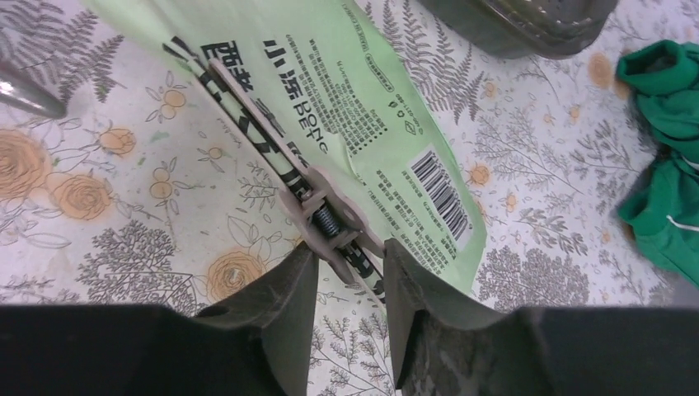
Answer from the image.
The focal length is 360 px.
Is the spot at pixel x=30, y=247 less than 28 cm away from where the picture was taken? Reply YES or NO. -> YES
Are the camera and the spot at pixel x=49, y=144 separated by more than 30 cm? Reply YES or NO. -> NO
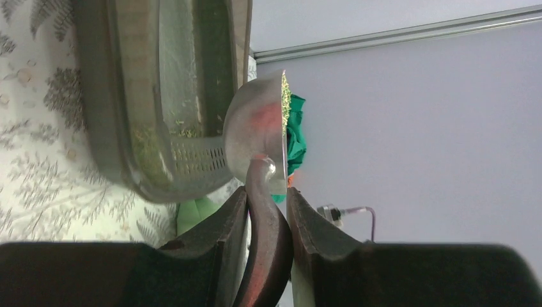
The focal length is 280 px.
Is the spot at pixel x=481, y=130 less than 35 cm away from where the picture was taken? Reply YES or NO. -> NO
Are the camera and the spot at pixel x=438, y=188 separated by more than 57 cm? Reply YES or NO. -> YES
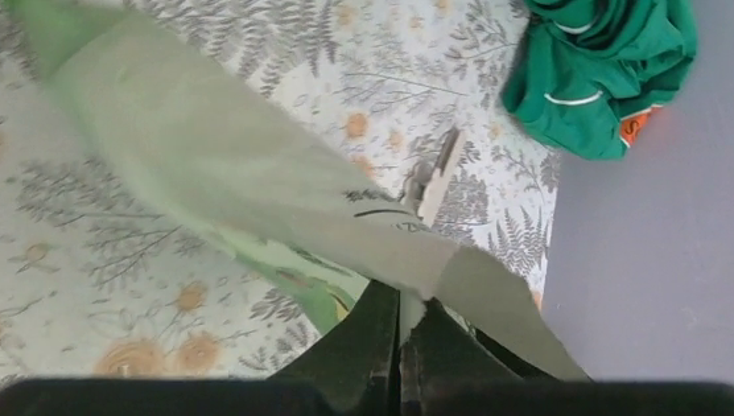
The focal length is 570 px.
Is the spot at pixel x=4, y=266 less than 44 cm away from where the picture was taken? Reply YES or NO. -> YES
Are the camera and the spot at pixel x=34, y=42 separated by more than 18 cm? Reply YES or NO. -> YES
